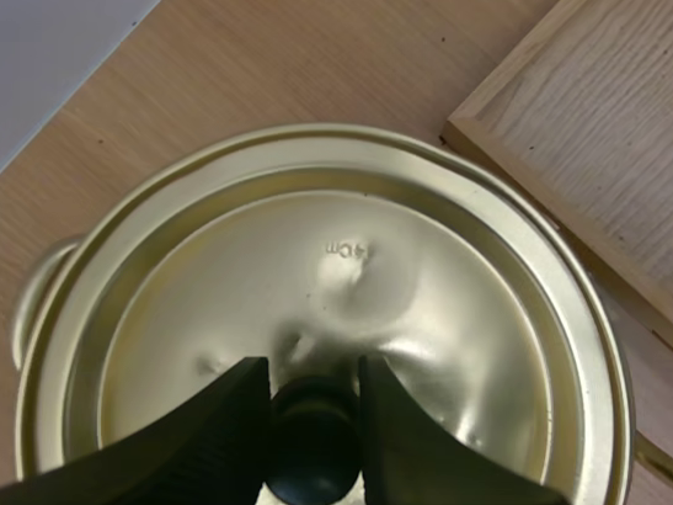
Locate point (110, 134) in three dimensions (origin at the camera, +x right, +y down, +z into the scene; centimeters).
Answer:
(-11.0, -5.8, 24.0)

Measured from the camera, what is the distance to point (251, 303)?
5.70 inches

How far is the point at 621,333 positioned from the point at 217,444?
0.623 feet

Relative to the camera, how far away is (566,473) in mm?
131

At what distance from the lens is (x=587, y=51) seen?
0.21m

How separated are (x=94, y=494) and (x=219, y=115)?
0.649 ft

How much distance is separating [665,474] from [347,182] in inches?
5.04

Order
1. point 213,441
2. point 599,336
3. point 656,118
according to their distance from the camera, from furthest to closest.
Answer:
1. point 656,118
2. point 599,336
3. point 213,441

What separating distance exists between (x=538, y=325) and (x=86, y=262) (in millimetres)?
130

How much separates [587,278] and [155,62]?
0.714 feet

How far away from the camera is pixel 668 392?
0.20 metres

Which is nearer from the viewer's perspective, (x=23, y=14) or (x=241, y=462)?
(x=241, y=462)

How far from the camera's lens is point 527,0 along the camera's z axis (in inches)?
8.68

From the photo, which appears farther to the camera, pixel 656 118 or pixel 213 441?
pixel 656 118

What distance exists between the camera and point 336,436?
0.12 m

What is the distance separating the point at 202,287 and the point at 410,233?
64mm

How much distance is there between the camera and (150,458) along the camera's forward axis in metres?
0.08

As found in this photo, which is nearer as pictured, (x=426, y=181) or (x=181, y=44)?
(x=426, y=181)

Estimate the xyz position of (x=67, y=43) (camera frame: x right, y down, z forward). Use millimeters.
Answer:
(-134, -104, 245)

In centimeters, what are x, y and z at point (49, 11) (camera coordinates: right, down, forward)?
(-14.4, -12.1, 24.7)

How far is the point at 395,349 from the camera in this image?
5.54 inches

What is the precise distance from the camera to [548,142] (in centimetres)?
20.8

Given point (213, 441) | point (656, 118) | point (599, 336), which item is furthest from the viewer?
point (656, 118)
